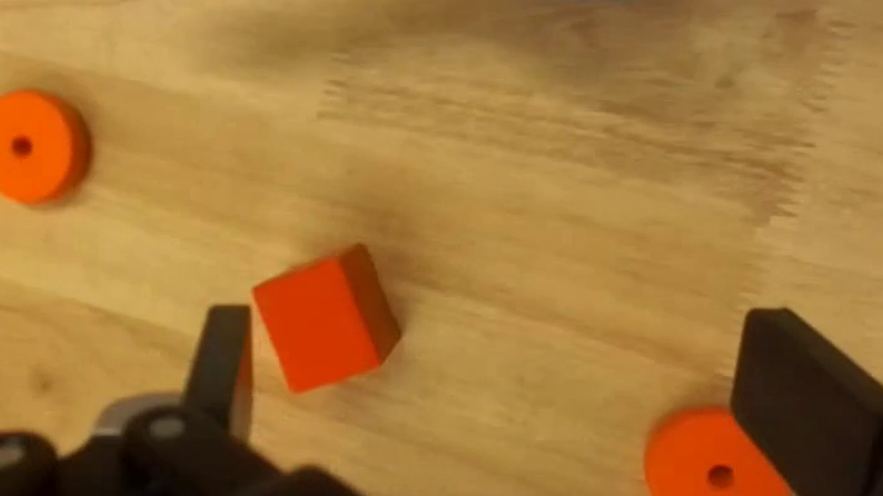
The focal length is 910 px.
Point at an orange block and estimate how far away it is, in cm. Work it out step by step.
Location: (321, 304)
Opposite edges: (272, 343), (385, 299)
Size in the image = √((385 - 272)² + (343 - 299)²) = 121 px
True size ≈ 3.5 cm
Distance = focal length × true size / size in the image = 910 × 3.5 / 121 = 26.3 cm
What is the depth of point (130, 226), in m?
0.293
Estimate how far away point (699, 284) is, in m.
0.252
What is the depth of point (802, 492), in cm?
13.8
